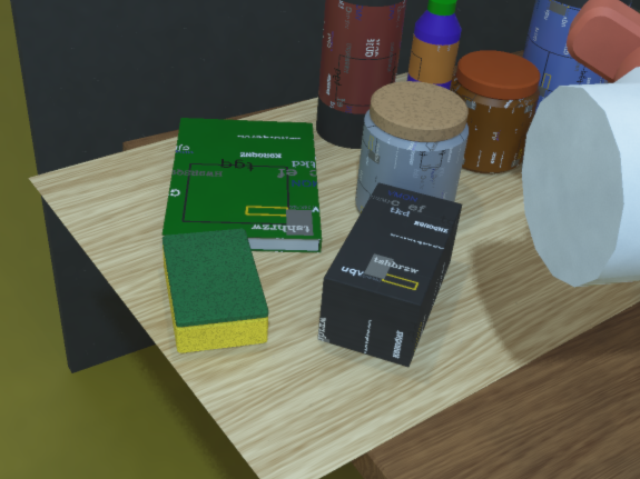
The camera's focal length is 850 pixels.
Give me the depth of the point at (535, 28). (Unit: inches) Digits only.
Answer:
32.8
In terms of depth, which comes first from the camera: the book @ (246, 182) or the sponge @ (214, 290)?
Answer:
sponge
How far is the box @ (389, 273) from where the picture was taken (inches)? Digits only.
Answer:
24.0
What's the spatial distance between the book @ (246, 182) and the box @ (389, 273) (inches)? Digits only.
Answer:
8.4
Can you tell how far the jar @ (496, 108) is from the camera (inches)? Digits only.
Answer:
31.1
How far is the jar @ (496, 108) to the point at (401, 62) (inches)? Digits only.
Answer:
26.2
